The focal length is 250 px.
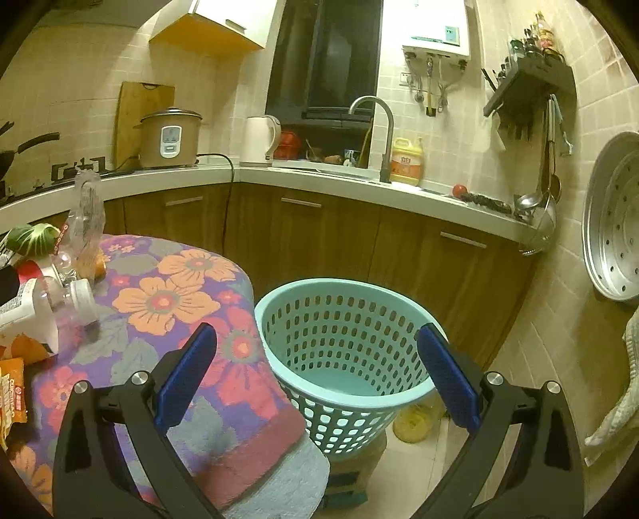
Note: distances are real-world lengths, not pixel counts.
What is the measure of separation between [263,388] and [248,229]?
0.794 m

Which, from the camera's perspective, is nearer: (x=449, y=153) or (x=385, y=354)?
(x=385, y=354)

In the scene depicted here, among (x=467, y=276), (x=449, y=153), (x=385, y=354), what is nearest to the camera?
(x=385, y=354)

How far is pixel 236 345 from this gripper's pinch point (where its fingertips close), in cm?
9.3

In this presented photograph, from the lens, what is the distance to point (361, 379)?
45.5cm

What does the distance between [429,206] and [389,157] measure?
485 mm

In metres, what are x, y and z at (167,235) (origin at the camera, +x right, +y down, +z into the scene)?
(-0.448, -0.072, 0.625)

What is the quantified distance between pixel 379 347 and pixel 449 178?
96.4 centimetres

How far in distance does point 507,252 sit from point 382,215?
0.384m

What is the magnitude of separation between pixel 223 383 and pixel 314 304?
309 mm

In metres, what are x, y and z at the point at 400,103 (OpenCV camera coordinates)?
(0.406, -0.783, 1.008)

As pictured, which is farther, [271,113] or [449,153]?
[271,113]

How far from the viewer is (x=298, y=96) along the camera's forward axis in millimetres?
1298

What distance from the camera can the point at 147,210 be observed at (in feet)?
1.762

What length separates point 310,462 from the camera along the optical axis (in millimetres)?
131

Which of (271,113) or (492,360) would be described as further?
(271,113)

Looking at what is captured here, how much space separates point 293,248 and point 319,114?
908 millimetres

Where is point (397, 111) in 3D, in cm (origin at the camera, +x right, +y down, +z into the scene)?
(39.1, -74.4, 102.7)

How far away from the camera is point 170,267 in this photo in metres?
0.281

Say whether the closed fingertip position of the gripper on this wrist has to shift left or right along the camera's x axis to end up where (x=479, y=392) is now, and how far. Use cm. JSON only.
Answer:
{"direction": "right", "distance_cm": 5.3}

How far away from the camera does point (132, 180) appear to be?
459mm

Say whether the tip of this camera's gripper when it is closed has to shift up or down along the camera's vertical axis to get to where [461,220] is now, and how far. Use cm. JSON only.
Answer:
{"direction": "up", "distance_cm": 14.0}

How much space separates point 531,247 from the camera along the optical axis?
0.491 metres

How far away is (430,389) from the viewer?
0.240 m

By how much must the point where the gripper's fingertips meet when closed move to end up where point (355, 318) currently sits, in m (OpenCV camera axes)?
(0.069, 0.078, 0.334)

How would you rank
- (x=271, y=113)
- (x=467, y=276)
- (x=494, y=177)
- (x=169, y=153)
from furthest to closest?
1. (x=271, y=113)
2. (x=494, y=177)
3. (x=169, y=153)
4. (x=467, y=276)

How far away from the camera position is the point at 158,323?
7.35 inches
